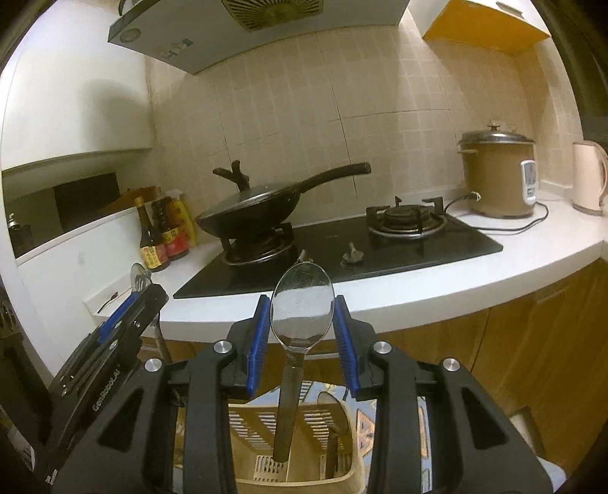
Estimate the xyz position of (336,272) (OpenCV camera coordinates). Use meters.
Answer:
(0.063, 0.047, 0.426)

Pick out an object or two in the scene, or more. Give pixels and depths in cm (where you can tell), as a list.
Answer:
- rice cooker [498, 179]: 44.2 cm
- white counter [437, 293]: 29.7 cm
- black hob [342, 251]

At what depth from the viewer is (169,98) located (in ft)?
2.511

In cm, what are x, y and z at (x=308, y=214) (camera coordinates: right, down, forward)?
(2.1, -12.6, 88.3)

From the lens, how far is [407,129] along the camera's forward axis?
2.355 feet

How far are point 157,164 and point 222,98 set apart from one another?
0.418m

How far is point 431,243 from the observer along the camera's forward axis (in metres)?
0.445

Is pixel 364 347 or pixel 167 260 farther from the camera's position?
pixel 167 260

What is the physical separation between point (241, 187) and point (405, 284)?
18.50 inches

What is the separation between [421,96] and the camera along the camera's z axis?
2.157 ft

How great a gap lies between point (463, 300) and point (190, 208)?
101.3 centimetres

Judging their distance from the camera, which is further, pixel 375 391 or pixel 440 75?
pixel 440 75

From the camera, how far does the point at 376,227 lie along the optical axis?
1.894 ft

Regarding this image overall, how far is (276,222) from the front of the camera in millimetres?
592

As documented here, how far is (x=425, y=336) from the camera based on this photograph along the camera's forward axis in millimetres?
336

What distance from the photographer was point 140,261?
2.376 feet

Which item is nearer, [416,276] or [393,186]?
[416,276]

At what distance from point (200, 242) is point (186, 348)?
62.3 centimetres
